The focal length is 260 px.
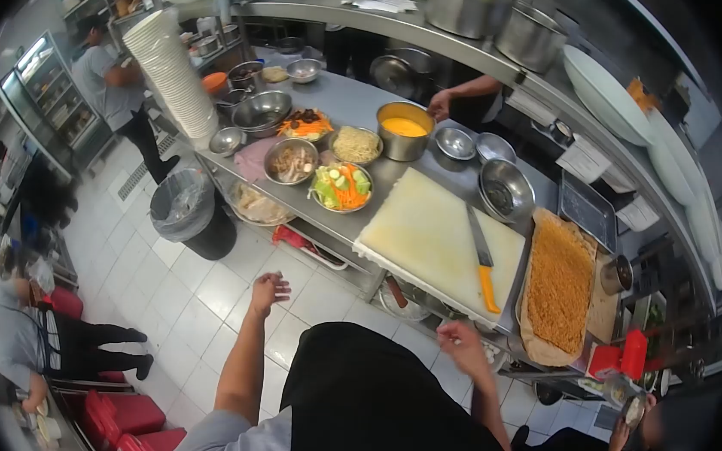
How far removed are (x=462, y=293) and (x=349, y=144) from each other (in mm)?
540

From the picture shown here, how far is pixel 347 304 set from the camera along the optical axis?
148.5 centimetres

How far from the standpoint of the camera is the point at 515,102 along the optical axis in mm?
332

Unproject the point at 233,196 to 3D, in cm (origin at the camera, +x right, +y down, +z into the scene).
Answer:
(-50.9, -11.9, 96.2)

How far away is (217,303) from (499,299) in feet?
4.813

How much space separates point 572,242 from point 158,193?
1914 mm

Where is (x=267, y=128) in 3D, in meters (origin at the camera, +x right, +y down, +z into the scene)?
(-0.326, -0.347, 0.847)

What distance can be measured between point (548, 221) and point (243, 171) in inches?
42.45

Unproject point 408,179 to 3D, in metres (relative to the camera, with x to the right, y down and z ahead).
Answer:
(0.141, -0.137, 0.771)

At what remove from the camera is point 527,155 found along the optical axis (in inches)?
61.29

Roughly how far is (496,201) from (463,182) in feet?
0.440

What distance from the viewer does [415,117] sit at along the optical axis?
83.6 cm

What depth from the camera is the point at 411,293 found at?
3.288 feet

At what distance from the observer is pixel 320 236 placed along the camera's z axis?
1.064 meters

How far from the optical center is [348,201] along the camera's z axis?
2.339ft

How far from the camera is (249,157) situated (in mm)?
818

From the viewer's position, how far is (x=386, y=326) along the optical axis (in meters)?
1.373

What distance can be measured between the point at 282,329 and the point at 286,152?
3.356 feet
